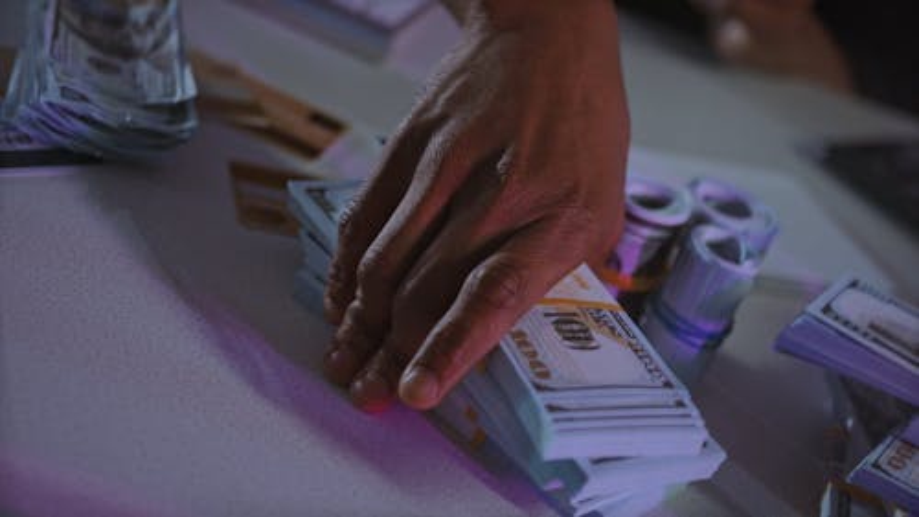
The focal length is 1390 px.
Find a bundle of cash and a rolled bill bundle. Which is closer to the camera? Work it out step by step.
Bundle of cash: pixel (554, 387), depth ≈ 43.3 cm
Rolled bill bundle: pixel (646, 240), depth ≈ 52.5 cm
Compare the depths: 43.3 < 52.5
Answer: bundle of cash
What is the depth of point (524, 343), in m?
0.450
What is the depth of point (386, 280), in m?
0.464
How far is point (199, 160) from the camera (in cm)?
56.2
